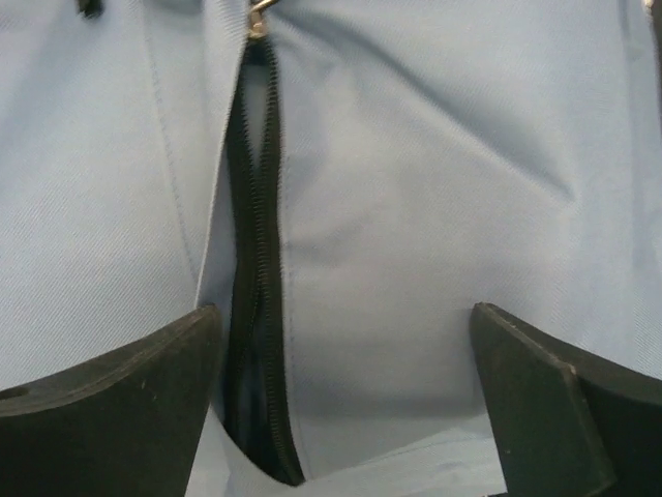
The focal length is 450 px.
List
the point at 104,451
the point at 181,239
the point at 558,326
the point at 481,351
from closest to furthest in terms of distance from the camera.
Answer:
the point at 104,451
the point at 481,351
the point at 558,326
the point at 181,239

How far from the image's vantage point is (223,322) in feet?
0.589

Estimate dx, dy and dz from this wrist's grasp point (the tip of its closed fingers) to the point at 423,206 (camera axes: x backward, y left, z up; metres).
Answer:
(-0.014, -0.034, 0.035)

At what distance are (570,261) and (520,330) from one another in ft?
0.201

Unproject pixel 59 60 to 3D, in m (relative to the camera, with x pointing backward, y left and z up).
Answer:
(-0.182, 0.107, 0.074)

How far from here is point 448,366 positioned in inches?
6.82

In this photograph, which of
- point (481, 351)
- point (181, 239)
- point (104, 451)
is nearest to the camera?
point (104, 451)

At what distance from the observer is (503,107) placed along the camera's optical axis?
14.8 cm

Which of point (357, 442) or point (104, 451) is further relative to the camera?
point (357, 442)

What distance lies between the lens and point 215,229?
17.3 cm

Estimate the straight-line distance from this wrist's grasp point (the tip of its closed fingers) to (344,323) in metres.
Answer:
0.028

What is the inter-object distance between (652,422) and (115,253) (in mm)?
183

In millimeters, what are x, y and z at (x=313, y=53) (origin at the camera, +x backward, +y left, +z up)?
(-158, 6, 68)

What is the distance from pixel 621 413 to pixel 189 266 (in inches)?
6.14

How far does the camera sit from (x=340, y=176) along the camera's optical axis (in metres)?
0.168

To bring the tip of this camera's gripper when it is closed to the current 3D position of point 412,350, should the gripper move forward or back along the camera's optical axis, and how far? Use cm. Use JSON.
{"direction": "forward", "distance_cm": 2.4}

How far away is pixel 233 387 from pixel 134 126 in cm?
11.0

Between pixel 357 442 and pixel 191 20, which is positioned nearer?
pixel 191 20

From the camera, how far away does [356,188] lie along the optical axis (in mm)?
169

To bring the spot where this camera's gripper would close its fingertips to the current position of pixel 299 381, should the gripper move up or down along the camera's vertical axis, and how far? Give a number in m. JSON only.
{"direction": "down", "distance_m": 0.035}

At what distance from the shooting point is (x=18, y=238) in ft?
0.621

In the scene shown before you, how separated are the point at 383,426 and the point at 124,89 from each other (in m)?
0.173

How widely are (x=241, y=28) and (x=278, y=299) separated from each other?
95 millimetres

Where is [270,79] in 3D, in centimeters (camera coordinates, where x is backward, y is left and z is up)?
(-15.5, 2.1, 5.8)

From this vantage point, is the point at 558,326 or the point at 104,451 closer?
the point at 104,451

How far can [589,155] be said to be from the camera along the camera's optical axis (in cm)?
15.3

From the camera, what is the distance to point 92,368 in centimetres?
9.2
